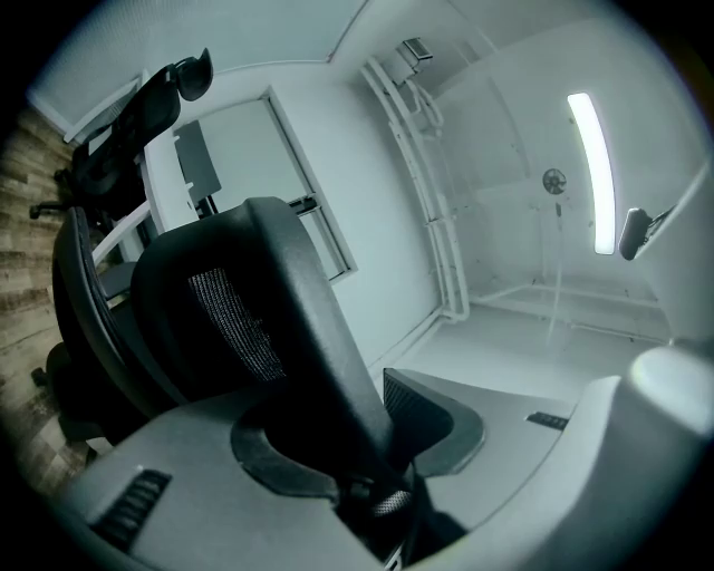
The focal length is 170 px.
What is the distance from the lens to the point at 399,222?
5.897 feet

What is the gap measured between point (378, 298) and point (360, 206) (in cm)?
94.5

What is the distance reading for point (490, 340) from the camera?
1.757 metres

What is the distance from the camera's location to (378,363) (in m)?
1.837

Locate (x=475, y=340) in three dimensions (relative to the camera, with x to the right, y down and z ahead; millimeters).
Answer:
(1534, 672, 1855)

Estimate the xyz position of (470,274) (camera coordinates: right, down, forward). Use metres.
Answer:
(1.784, -0.211, 2.349)

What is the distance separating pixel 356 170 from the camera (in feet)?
4.847

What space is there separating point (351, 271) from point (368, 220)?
0.540 meters

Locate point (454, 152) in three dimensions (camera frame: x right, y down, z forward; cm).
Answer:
(121.4, -168.4, 157.5)

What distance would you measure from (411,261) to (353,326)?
3.335 feet

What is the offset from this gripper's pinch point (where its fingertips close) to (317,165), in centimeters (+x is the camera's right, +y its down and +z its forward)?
(-35.3, -115.3, 118.8)

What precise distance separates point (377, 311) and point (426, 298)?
80.8 centimetres

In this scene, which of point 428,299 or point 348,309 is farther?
point 428,299

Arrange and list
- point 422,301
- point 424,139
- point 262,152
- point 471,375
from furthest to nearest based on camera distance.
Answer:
point 422,301, point 471,375, point 424,139, point 262,152

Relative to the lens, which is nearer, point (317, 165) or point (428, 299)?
point (317, 165)

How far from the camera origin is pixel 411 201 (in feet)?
6.060

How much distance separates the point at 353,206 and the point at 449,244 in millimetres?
1140

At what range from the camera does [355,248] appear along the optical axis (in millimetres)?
1568

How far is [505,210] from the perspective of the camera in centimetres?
151.7

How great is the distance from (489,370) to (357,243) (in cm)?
196.6

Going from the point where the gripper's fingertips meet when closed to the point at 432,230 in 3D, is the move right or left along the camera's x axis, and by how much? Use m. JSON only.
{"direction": "right", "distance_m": 0.860}

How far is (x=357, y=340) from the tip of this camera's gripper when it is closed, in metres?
1.663

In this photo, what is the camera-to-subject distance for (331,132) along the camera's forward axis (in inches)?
51.28

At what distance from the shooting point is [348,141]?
1.395 meters

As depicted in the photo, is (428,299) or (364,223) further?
(428,299)

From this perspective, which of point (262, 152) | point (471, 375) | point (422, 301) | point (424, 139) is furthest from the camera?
point (422, 301)

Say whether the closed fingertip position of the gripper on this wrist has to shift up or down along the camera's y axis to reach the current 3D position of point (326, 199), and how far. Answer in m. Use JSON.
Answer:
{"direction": "up", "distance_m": 0.846}
